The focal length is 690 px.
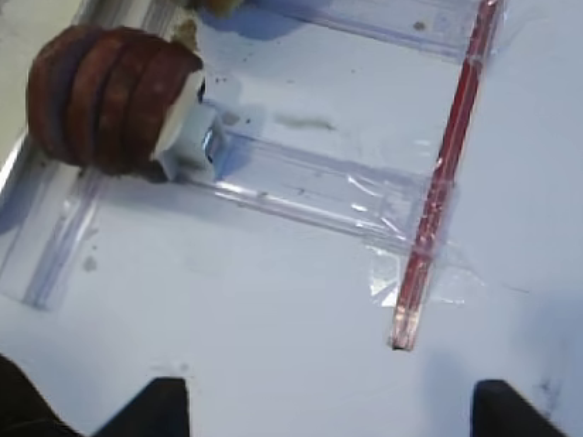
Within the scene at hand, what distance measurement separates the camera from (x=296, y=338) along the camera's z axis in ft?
1.043

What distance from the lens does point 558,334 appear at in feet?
1.023

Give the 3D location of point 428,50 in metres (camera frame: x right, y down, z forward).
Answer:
(0.072, -0.088, 0.362)

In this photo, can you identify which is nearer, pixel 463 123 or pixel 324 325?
pixel 324 325

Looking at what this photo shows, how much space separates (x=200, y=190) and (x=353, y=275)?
8.6 cm

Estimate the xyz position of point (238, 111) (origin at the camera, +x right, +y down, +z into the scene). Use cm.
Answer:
(-2.7, -5.5, 35.7)

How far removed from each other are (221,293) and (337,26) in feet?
0.508

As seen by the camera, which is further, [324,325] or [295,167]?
[295,167]

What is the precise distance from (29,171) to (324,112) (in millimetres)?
149

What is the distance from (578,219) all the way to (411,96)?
103 mm

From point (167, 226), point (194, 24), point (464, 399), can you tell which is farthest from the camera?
point (194, 24)

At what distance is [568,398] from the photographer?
0.993 feet

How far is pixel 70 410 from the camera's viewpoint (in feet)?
1.026

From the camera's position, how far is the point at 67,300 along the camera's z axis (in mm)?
329

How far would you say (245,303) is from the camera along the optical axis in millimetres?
324

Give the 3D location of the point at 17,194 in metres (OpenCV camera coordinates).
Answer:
(-0.133, -0.011, 0.348)

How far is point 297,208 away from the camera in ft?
1.110

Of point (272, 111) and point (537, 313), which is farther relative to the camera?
point (272, 111)

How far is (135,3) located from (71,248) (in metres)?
0.135

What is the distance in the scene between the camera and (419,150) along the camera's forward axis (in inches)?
13.57

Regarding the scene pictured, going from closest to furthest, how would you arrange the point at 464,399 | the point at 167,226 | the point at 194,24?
the point at 464,399 < the point at 167,226 < the point at 194,24

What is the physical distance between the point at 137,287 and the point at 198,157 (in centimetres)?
6.8

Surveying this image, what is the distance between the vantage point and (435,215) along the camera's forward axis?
33.3cm
